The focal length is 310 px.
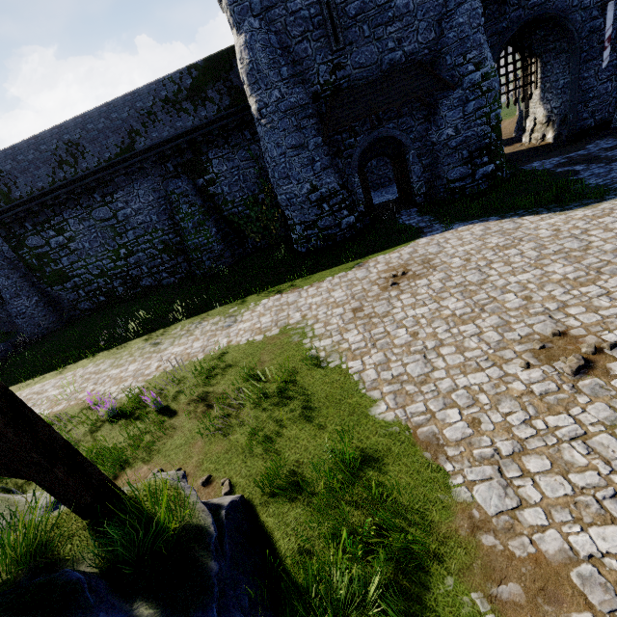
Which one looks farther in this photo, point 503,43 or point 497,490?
point 503,43

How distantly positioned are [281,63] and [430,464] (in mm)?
16325

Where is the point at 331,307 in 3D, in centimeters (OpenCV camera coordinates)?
(76, -5, 1031)

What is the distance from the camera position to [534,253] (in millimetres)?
8906

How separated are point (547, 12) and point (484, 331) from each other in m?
20.3

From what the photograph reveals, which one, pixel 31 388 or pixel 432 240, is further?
pixel 31 388

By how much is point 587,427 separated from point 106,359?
51.7ft

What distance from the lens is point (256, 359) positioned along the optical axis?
9180mm

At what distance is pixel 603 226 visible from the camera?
8.88 meters

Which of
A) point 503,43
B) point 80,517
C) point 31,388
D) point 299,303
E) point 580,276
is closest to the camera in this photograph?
point 80,517

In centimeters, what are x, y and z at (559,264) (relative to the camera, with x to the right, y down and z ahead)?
(657, -115, 807)

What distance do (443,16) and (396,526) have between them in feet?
62.4

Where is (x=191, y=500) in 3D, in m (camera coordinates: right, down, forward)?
(-1.54, 2.53, 4.06)

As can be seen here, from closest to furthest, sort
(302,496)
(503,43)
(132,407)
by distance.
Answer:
(302,496) → (132,407) → (503,43)

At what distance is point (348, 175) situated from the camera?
1639 cm

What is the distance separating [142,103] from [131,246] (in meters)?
8.39

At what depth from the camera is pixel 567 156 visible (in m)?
16.0

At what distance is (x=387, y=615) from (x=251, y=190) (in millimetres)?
19693

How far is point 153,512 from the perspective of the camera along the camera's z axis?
3.82 m

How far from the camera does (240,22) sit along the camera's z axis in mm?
13250

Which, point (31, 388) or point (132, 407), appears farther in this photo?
point (31, 388)

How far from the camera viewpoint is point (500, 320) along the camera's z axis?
708 cm

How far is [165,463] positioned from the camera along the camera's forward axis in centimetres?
693
